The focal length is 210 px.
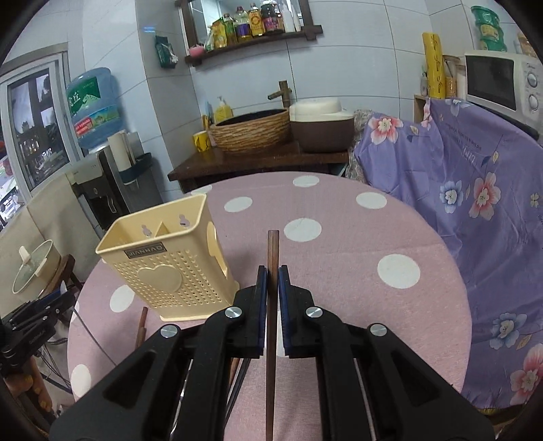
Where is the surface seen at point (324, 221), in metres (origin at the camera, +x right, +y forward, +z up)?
(0.103, 0.398, -0.005)

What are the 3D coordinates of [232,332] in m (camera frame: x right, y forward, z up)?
(-0.014, 0.066, -0.040)

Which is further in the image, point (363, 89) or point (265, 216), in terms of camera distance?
point (363, 89)

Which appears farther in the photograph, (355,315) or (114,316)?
(114,316)

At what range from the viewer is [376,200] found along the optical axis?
0.423 metres

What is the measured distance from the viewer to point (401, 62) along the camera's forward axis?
73.1cm

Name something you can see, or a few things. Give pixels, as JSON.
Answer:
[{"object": "single brown chopstick", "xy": [272, 251]}]

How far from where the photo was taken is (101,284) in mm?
344

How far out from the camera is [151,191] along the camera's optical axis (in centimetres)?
98.0

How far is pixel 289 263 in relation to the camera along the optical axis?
33.0 cm

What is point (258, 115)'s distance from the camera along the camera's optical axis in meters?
1.023

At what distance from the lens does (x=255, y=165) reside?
0.780 metres

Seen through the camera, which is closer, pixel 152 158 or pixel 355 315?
pixel 355 315

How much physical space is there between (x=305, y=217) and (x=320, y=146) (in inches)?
15.03

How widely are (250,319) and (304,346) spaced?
0.075 ft

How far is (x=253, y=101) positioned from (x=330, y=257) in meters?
1.050

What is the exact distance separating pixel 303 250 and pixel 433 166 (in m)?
0.678

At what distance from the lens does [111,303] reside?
0.299 metres
